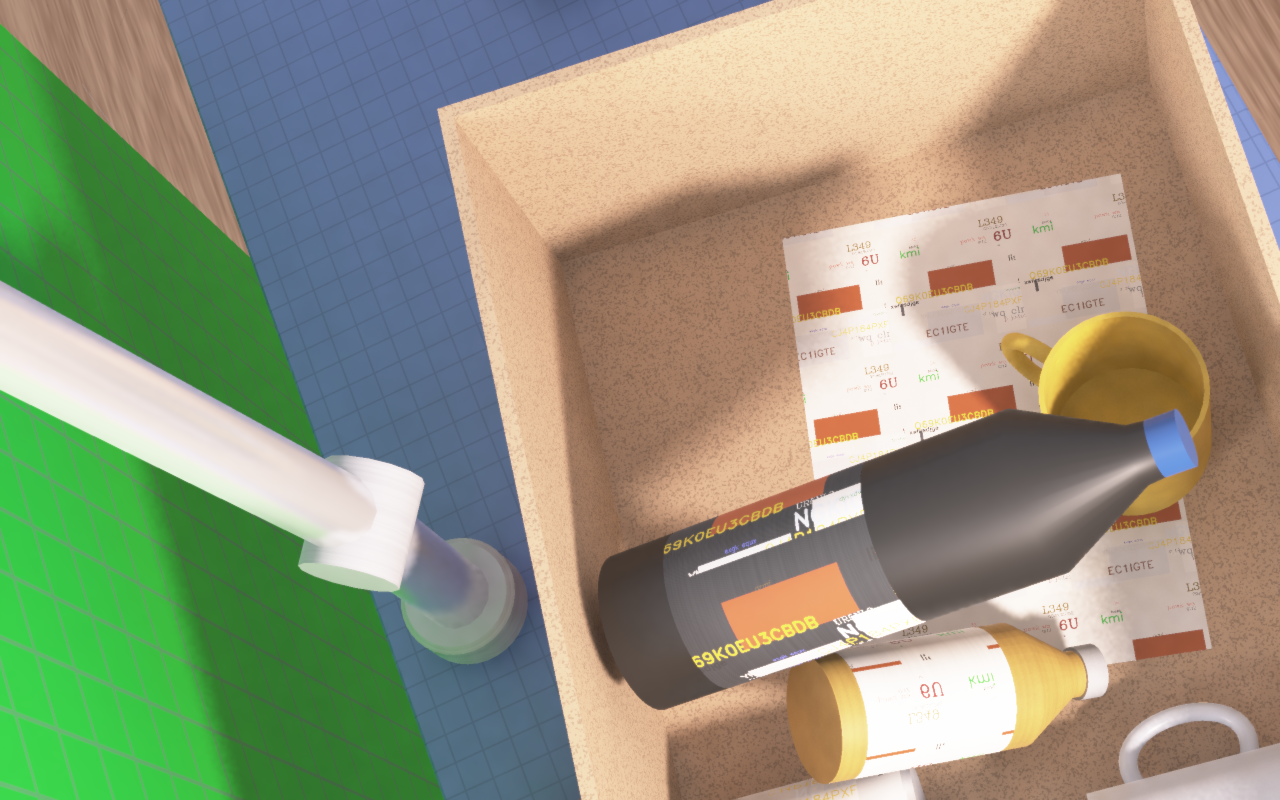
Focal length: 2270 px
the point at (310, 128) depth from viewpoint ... 1.53 metres
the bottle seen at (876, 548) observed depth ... 1.13 metres
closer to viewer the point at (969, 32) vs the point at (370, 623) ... The point at (969, 32)
